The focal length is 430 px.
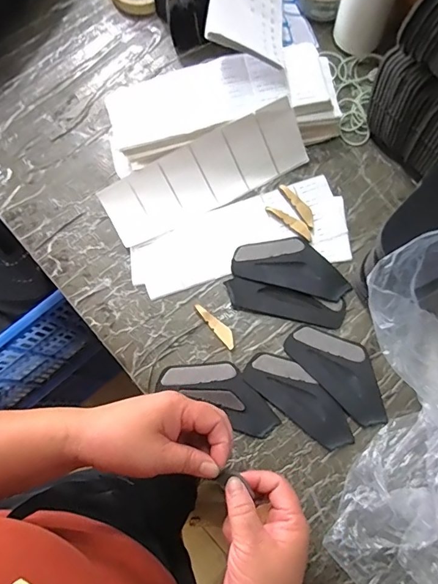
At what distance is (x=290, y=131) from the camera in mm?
529

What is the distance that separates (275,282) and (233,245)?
7.1 centimetres

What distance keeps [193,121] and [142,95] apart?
9.7 centimetres

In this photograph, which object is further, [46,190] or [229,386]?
[46,190]

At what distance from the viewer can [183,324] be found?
1.666ft

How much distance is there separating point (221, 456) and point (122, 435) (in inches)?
3.21

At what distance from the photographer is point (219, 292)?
1.695 ft

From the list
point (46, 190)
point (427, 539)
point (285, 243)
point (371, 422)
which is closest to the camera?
point (427, 539)

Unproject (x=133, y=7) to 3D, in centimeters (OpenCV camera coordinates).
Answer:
(-11.3, -38.1, 63.0)

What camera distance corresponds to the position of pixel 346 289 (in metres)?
0.50

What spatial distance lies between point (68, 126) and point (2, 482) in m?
0.45

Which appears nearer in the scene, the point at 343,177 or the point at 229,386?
the point at 229,386

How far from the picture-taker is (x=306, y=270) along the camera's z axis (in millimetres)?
506

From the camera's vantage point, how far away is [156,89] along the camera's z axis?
570 mm

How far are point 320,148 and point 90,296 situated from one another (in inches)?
13.51

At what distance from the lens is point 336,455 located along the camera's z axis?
44.8cm

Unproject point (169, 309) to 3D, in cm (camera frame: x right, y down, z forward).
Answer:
(-5.8, 2.3, 51.5)

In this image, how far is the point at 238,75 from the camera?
1.757ft

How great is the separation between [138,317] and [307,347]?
0.665ft

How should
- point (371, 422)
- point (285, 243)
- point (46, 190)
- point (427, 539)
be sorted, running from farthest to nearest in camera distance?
point (46, 190) → point (285, 243) → point (371, 422) → point (427, 539)

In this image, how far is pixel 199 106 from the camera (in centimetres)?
53.2

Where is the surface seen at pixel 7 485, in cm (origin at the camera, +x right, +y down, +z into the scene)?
(-16.3, 15.0, 32.4)
